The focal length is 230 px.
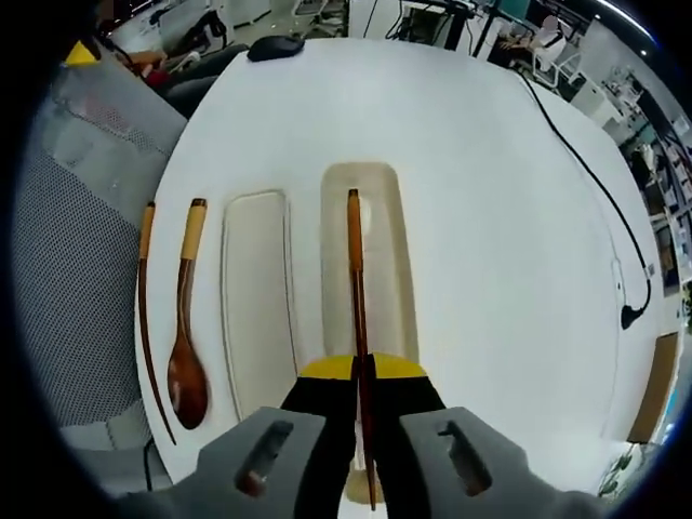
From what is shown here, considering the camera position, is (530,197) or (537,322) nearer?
(537,322)

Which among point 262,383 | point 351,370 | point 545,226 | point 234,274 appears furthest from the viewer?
point 545,226

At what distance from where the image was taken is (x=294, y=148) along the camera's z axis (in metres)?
0.182

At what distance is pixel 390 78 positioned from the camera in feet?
0.751

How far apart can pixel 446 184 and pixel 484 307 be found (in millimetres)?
106

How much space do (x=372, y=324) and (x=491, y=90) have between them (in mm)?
387

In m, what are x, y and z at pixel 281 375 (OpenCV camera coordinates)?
(-0.049, 0.079, 0.127)

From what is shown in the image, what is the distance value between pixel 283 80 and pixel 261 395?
13.18 inches

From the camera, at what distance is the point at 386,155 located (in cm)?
18.4

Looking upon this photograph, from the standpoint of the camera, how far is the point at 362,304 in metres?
0.139

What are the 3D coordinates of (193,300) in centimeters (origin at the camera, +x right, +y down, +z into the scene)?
(-12.4, 3.5, 13.8)

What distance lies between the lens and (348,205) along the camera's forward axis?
15.9cm

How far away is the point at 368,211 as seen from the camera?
160mm

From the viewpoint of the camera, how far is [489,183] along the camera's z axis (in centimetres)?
18.4

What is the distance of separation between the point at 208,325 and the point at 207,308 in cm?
1.3

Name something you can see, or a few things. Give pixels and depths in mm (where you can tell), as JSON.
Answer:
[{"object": "wooden spoon", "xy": [186, 346], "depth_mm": 121}, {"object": "pale cutlery case", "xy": [389, 270], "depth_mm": 146}, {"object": "dark wooden chopstick", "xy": [354, 270], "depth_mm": 145}, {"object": "mouse", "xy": [276, 47]}, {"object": "grey mesh chair", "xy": [65, 249]}, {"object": "black cable", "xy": [606, 195]}]

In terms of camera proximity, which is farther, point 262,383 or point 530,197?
point 530,197

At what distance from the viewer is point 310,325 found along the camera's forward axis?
0.139m
